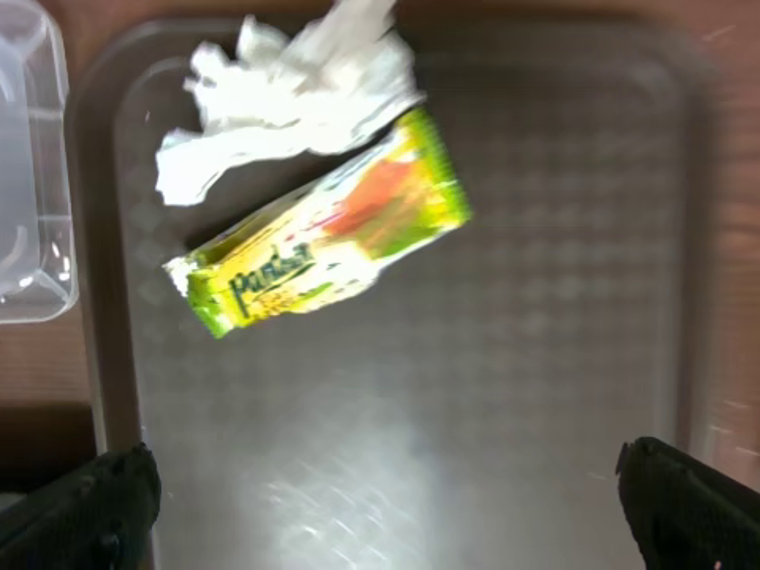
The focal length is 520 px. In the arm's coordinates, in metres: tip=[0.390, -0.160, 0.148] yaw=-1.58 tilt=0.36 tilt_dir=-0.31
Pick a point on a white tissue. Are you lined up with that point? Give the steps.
White tissue: pixel (306, 95)
Spot straight below the gripper: (345, 319)
Offset right in the image ≈ -0.018 m
Offset up in the image ≈ 0.104 m
Image right, in the arm's axes = (cos(yaw), sin(yaw)) = (cos(-1.58), sin(-1.58)) = (-0.009, -1.000)
Image up, in the arm's axes = (-sin(yaw), cos(yaw)) = (1.000, -0.009)
Move = offset right × image right + offset up × image up = -0.018 × (-0.009, -1.000) + 0.104 × (1.000, -0.009) = (0.104, 0.017) m
New position = tip + move = (0.390, -0.160) + (0.104, 0.017) = (0.494, -0.143) m
Length of the move = √(0.104² + 0.017²) = 0.105 m
Lined up (within 0.02 m)? 0.105 ≥ 0.02, so no
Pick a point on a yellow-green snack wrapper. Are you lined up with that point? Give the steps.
Yellow-green snack wrapper: pixel (306, 252)
Spot straight below the gripper: (345, 319)
Offset right in the image ≈ -0.018 m
Offset up in the image ≈ 0.033 m
Image right, in the arm's axes = (cos(yaw), sin(yaw)) = (cos(-1.58), sin(-1.58)) = (-0.009, -1.000)
Image up, in the arm's axes = (-sin(yaw), cos(yaw)) = (1.000, -0.009)
Move = offset right × image right + offset up × image up = -0.018 × (-0.009, -1.000) + 0.033 × (1.000, -0.009) = (0.033, 0.018) m
New position = tip + move = (0.390, -0.160) + (0.033, 0.018) = (0.423, -0.142) m
Length of the move = √(0.033² + 0.018²) = 0.038 m
Lined up (within 0.02 m)? 0.038 ≥ 0.02, so no
